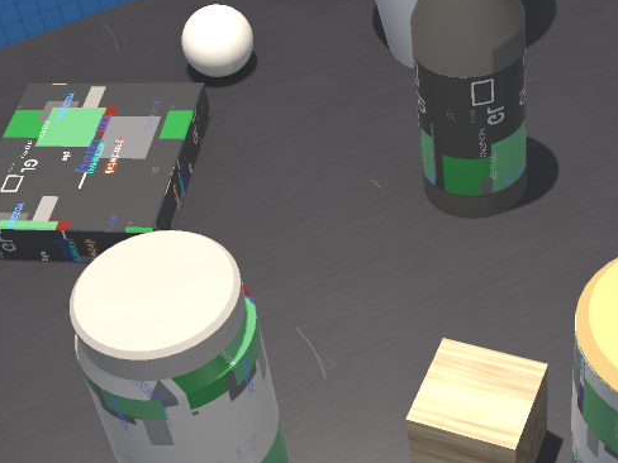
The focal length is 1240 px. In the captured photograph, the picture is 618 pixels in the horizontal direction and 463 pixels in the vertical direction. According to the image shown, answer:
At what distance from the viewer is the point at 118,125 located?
2.094 ft

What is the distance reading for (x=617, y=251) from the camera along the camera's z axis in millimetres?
566

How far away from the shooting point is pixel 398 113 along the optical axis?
654 millimetres

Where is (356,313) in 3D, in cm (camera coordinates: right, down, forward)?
(2.1, 3.6, 55.8)

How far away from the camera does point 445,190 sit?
58.5 cm

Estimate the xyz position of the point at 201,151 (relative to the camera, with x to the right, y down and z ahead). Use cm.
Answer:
(-5.6, -4.2, 65.1)

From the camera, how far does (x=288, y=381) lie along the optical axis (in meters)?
0.54

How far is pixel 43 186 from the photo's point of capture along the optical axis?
61.1 cm

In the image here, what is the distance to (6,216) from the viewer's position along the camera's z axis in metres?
0.60

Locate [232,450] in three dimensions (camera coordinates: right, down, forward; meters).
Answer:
(-0.027, 0.078, 0.443)

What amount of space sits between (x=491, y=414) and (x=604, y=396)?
0.251ft

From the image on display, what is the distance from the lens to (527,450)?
0.47 meters

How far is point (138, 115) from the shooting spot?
642mm

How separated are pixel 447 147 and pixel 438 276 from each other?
0.06 metres
